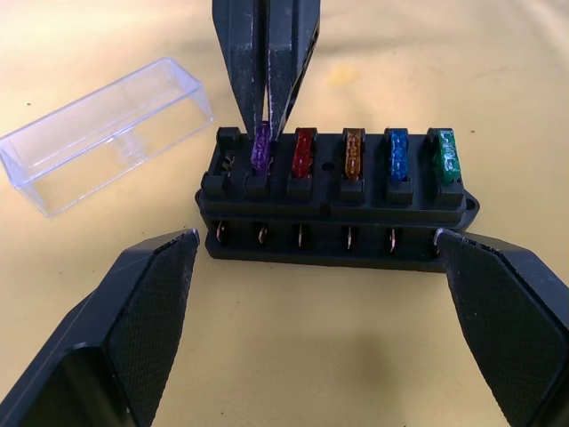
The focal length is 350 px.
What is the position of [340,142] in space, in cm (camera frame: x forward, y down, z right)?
(13.2, -2.7, 2.1)

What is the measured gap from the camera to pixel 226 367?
0.116 m

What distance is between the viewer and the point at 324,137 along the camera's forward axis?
13.4cm

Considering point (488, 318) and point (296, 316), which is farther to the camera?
point (296, 316)

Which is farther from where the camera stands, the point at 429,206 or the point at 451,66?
the point at 451,66

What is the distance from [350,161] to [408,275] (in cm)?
4.9

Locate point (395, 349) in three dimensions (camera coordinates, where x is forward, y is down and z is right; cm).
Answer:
(11.4, 4.5, 3.7)

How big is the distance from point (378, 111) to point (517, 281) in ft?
0.441

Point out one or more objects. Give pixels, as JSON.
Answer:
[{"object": "cover", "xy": [102, 133]}]

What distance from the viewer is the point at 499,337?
7.2 cm

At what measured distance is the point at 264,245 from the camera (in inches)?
5.44

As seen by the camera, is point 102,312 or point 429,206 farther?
point 429,206

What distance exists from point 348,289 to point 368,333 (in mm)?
18

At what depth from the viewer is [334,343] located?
0.391 feet

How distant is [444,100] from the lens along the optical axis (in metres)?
0.184

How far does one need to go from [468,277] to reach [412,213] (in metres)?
0.038

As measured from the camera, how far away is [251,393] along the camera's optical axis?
0.365 feet

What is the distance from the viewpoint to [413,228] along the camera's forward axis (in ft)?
0.403
